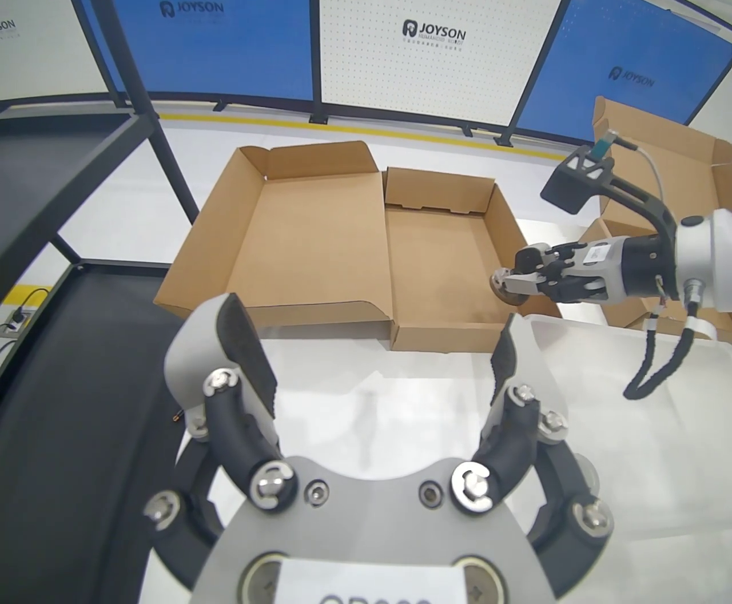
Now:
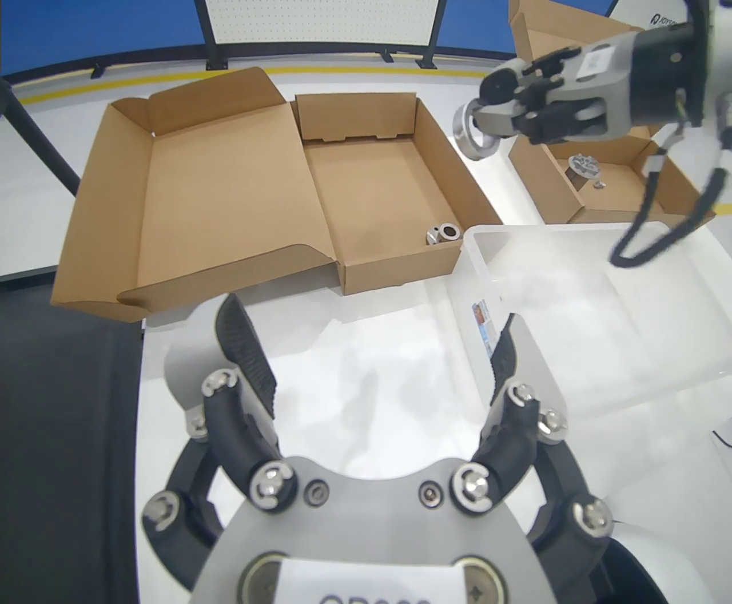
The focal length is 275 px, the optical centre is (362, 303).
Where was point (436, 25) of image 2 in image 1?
[518, 110]
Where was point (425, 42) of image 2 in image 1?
[506, 123]
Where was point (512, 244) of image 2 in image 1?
[569, 338]
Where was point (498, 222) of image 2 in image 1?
[558, 314]
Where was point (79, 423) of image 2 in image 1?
[127, 404]
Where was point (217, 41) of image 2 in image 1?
[323, 100]
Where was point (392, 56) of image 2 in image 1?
[472, 131]
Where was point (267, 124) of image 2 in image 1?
[357, 187]
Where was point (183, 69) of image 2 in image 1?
[290, 118]
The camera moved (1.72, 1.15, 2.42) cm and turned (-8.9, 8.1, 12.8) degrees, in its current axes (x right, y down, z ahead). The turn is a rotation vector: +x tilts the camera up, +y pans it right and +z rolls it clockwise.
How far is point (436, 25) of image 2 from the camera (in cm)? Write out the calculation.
Same point in image 1: (518, 110)
Lens distortion: too large to triangulate
Estimated depth ≈ 157.9 cm
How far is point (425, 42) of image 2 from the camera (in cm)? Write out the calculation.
Same point in image 1: (506, 123)
Lens distortion: too large to triangulate
Estimated depth ≈ 165.1 cm
